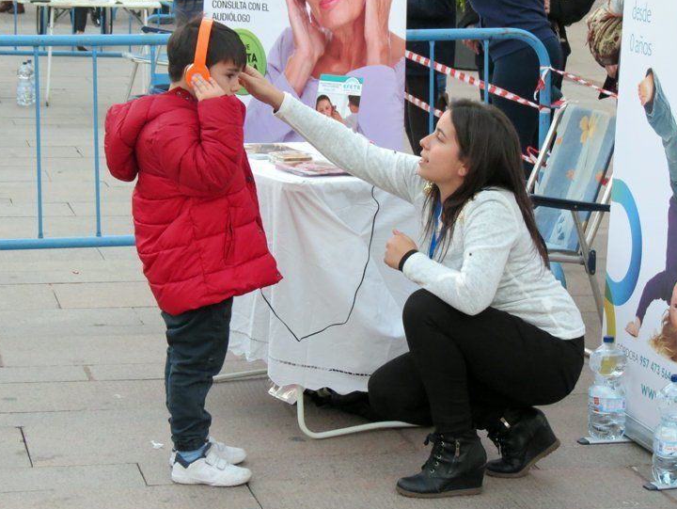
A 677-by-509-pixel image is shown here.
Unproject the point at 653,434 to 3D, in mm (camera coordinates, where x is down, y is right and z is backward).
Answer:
(595, 1046, -3900)

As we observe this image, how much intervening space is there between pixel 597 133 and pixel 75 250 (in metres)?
2.94

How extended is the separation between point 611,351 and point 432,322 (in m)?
0.93

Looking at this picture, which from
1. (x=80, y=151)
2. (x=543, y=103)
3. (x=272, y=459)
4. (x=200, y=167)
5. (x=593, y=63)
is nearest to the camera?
(x=200, y=167)

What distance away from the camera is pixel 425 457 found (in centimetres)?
392

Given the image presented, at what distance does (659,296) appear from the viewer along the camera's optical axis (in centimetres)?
385

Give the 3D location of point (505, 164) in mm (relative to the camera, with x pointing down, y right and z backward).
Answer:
(-268, 496, -3487)

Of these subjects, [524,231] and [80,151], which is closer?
[524,231]

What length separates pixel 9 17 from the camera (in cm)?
1800

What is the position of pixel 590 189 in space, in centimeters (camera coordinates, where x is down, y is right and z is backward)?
(-29, 113, -524)

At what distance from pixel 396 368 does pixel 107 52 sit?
11.4 metres

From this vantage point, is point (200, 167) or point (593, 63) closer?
point (200, 167)

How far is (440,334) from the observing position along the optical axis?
3.48 metres

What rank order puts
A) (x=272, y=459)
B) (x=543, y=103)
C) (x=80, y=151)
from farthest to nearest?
1. (x=80, y=151)
2. (x=543, y=103)
3. (x=272, y=459)

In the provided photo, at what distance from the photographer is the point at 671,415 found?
3706 millimetres

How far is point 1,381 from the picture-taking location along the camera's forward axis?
4435mm

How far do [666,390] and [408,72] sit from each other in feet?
12.3

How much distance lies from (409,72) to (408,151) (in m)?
1.91

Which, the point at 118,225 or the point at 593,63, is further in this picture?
the point at 593,63

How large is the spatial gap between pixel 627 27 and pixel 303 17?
4.20 feet

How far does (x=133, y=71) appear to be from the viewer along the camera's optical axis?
10.5m

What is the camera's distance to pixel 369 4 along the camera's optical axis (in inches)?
180

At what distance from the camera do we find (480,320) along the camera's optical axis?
347 cm
